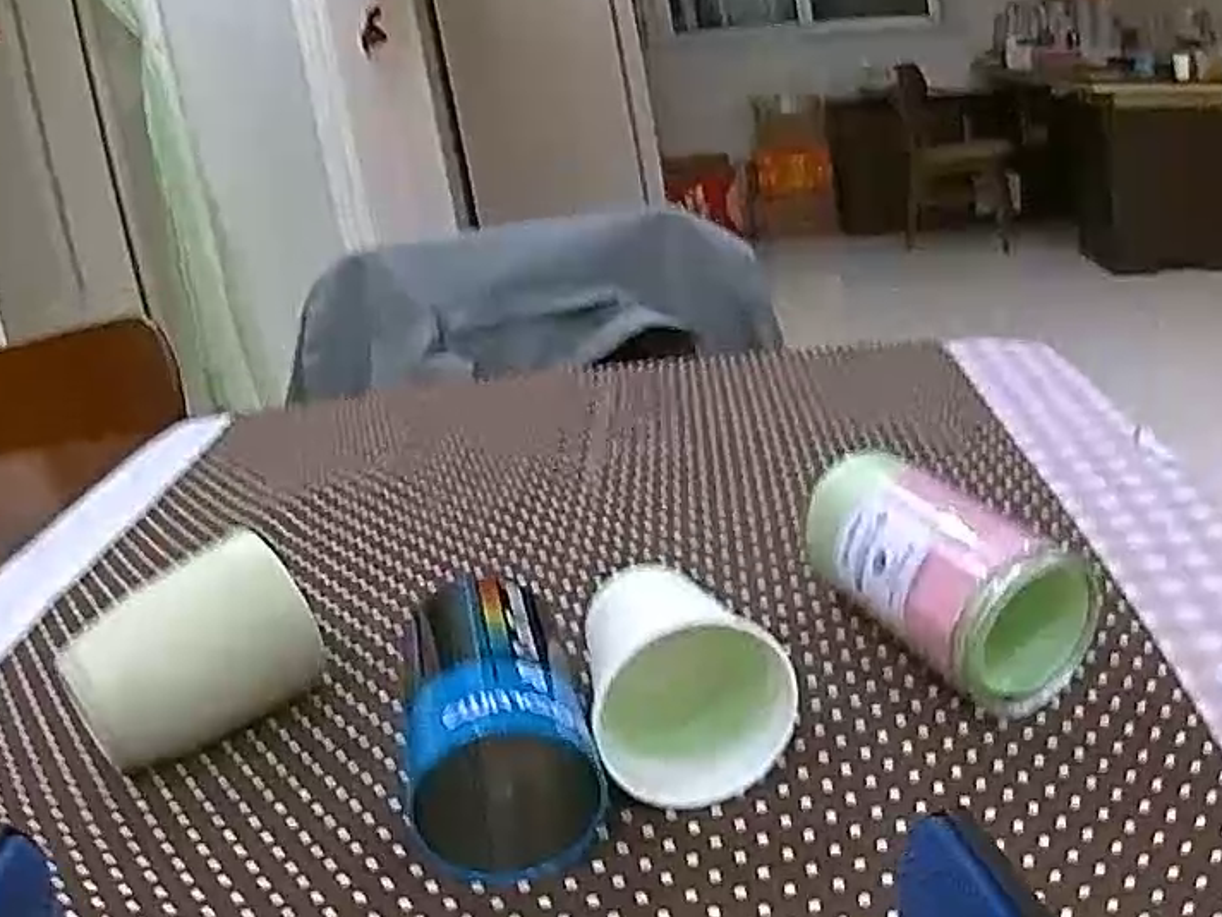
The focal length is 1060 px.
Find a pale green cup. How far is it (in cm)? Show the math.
Pixel: (196, 670)
Edge pixels: (81, 720), (302, 595)
Apparent size = √((302 − 81)² + (720 − 595)²) = 254 px
Real size ≈ 11.1 cm
Depth = focal length × real size / apparent size = 1060 × 11.1 / 254 = 46.3 cm
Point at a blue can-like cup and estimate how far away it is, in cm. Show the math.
Pixel: (496, 730)
Edge pixels: (401, 755), (584, 704)
Apparent size = √((584 − 401)² + (755 − 704)²) = 190 px
Real size ≈ 6.4 cm
Depth = focal length × real size / apparent size = 1060 × 6.4 / 190 = 35.7 cm
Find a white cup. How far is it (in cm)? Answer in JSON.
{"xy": [694, 687], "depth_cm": 37.2}
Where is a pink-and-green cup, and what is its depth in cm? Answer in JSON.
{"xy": [960, 576], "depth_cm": 37.2}
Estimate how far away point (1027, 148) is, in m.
4.034
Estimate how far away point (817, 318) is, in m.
3.422
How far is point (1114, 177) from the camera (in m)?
3.235
